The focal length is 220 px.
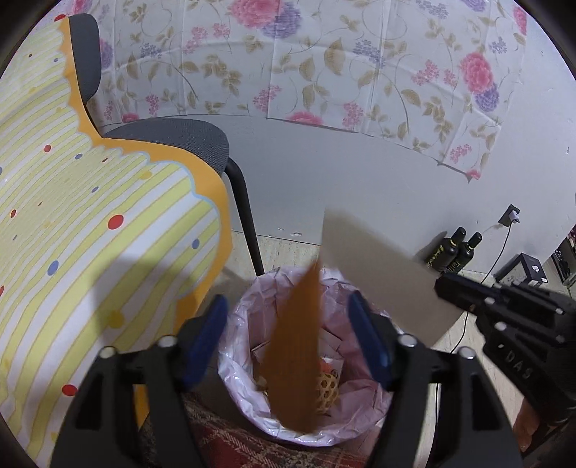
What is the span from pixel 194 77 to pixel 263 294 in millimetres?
489

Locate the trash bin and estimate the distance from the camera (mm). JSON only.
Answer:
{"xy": [251, 415], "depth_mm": 207}

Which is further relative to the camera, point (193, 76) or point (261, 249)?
point (261, 249)

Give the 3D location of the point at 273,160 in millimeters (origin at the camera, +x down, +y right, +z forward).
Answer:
(-207, -34, 528)

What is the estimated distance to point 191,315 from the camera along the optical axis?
0.660 ft

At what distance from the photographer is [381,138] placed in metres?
0.44

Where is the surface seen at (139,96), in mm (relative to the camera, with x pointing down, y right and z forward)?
(-390, -393, 394)

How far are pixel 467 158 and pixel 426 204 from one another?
0.629 feet

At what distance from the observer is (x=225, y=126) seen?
0.47 m

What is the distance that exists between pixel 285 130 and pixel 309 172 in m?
0.13

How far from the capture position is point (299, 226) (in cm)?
69.5

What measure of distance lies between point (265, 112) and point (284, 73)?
105 mm

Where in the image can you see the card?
(382, 281)

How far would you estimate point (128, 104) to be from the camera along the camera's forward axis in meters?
0.41

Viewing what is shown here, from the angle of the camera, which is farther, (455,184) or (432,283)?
(455,184)

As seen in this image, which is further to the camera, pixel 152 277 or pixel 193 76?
pixel 193 76

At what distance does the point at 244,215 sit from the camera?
326 millimetres

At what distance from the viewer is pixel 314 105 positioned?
1.342ft

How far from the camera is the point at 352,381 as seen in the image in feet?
1.13
